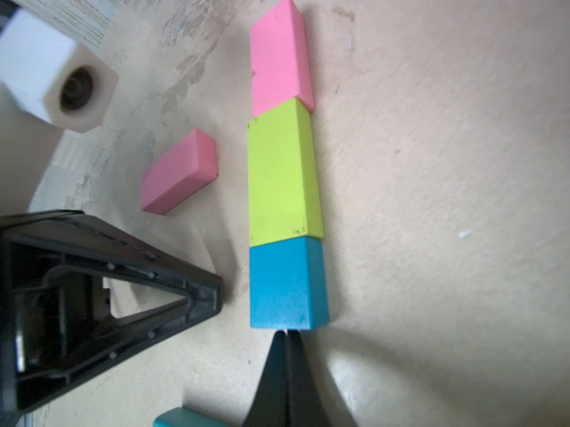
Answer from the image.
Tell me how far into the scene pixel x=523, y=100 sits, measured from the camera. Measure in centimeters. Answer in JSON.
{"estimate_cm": 7.5}

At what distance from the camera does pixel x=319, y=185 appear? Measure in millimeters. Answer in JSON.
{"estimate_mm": 109}

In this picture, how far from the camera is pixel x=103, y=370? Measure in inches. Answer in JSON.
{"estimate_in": 4.0}

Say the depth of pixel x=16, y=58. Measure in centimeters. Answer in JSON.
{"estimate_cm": 8.8}

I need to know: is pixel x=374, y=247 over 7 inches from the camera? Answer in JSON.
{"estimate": false}

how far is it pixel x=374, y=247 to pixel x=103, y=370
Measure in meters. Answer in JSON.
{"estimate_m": 0.121}

